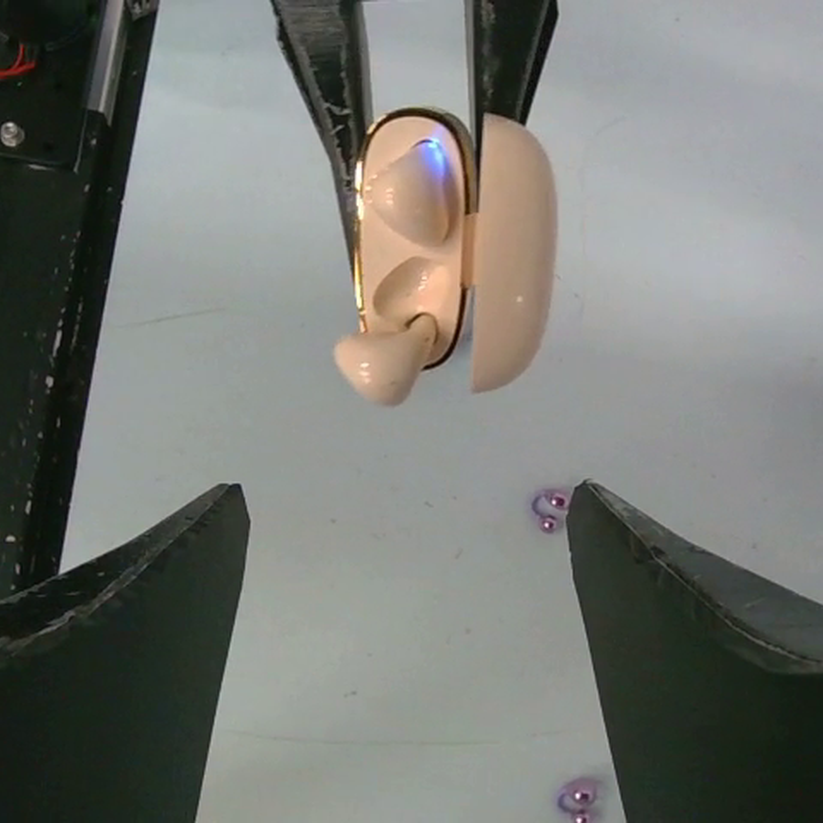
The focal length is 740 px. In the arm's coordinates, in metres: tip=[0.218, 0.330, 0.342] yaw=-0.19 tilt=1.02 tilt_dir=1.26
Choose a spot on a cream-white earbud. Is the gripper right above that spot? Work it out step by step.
Cream-white earbud: at (381, 359)
Where the gripper would land: (310, 506)
Gap right in the image ≈ -0.006 m (as if seen from straight overhead; perspective puts the point's pixel right of the landing spot)
Gap up in the image ≈ 0.027 m
Image right, in the arm's axes = (cos(yaw), sin(yaw)) = (cos(-0.19), sin(-0.19)) = (0.982, -0.189)
Image up, in the arm's axes = (-sin(yaw), cos(yaw)) = (0.189, 0.982)
Move = gap right × image right + gap up × image up = -0.006 × (0.982, -0.189) + 0.027 × (0.189, 0.982) = (-0.001, 0.028) m
Target = tip + move = (0.218, 0.330) + (-0.001, 0.028) = (0.217, 0.358) m
Distance to move = √((-0.001)² + 0.028²) = 0.028 m
Lined up (within 0.02 m)? 0.028 ≥ 0.02, so no
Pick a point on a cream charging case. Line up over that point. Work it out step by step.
Cream charging case: at (451, 210)
Where the gripper would land: (310, 506)
Gap right in the image ≈ 0.006 m
Gap up in the image ≈ 0.055 m
Image right, in the arm's axes = (cos(yaw), sin(yaw)) = (cos(-0.19), sin(-0.19)) = (0.982, -0.189)
Image up, in the arm's axes = (-sin(yaw), cos(yaw)) = (0.189, 0.982)
Move = gap right × image right + gap up × image up = 0.006 × (0.982, -0.189) + 0.055 × (0.189, 0.982) = (0.016, 0.053) m
Target = tip + move = (0.218, 0.330) + (0.016, 0.053) = (0.234, 0.383) m
Distance to move = √(0.016² + 0.053²) = 0.055 m
Lined up to begin with (within 0.02 m)? 0.055 ≥ 0.02, so no
